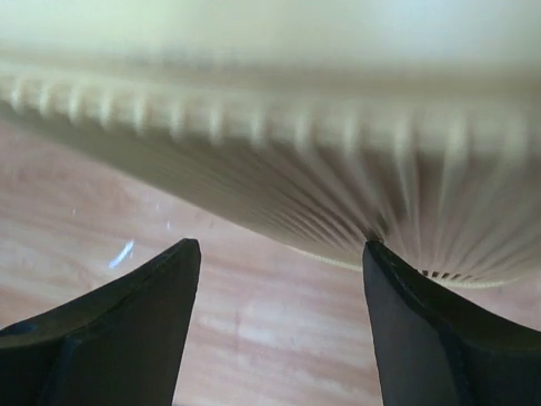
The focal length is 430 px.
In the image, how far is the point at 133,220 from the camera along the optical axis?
411 mm

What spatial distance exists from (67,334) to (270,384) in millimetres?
299

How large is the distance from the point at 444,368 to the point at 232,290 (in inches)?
12.12

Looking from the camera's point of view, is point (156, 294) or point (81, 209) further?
point (81, 209)

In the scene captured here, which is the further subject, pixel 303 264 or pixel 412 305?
pixel 303 264

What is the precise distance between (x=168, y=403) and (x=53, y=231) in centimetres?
37.1

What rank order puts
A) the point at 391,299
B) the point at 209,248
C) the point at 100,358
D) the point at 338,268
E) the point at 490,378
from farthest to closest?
the point at 209,248 → the point at 338,268 → the point at 391,299 → the point at 100,358 → the point at 490,378

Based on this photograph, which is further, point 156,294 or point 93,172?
point 93,172

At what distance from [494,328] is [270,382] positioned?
0.298 metres

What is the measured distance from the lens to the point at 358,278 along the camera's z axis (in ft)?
1.093

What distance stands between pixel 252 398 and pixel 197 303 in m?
0.090

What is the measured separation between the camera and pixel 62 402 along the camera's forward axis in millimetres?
67

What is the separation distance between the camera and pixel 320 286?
1.123 ft

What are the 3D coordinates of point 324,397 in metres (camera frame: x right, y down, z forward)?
(0.042, 0.148, 0.328)

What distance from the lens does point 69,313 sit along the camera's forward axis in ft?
0.290

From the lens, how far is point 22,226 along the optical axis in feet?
1.497

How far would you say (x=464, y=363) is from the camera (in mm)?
61

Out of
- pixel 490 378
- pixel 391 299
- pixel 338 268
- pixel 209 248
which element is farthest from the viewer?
pixel 209 248

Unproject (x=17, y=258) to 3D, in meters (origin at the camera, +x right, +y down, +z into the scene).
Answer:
(-0.256, 0.056, 0.452)

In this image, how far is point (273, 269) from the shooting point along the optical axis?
1.173 ft

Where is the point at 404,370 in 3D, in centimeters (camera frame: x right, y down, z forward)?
(3.0, 3.7, 9.5)

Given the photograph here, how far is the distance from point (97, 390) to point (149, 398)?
0.030 m

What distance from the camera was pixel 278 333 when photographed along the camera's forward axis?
34.9 centimetres
